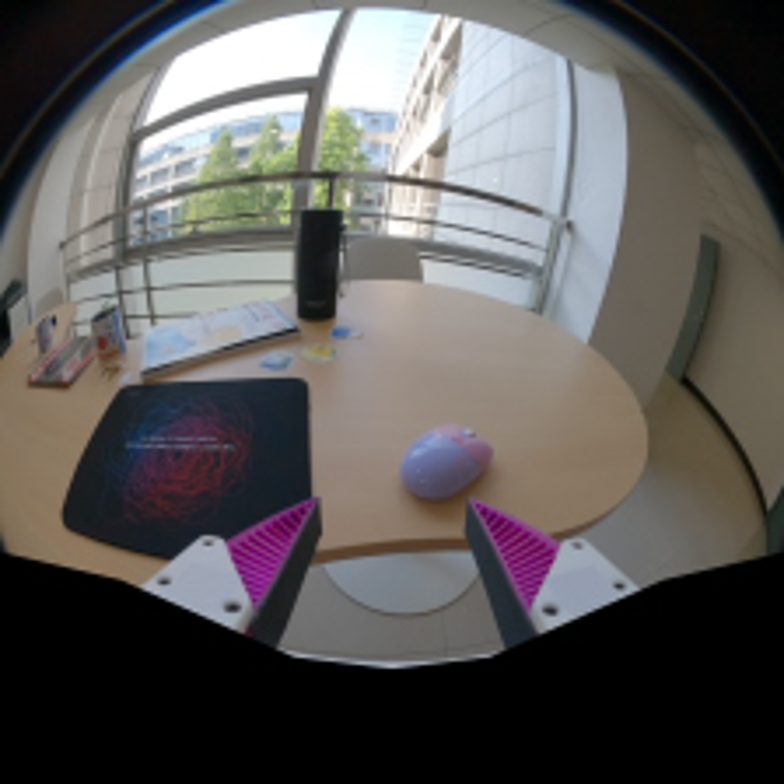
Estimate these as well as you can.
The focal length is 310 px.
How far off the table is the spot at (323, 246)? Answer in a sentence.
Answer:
Its height is 0.140 metres.
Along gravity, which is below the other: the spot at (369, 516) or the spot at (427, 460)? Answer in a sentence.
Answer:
The spot at (369, 516) is lower.
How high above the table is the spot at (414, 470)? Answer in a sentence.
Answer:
Its height is 0.022 metres.
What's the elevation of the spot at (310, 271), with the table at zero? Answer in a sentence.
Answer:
It's 0.094 metres up.
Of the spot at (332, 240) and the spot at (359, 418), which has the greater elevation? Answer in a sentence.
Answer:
It's the spot at (332, 240).
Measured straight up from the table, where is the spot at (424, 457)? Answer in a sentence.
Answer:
Its height is 0.032 metres.
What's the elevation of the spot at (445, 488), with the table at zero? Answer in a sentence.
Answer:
It's 0.017 metres up.
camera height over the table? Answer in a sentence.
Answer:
It's 0.220 metres up.
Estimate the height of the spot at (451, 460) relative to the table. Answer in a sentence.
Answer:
Its height is 0.034 metres.
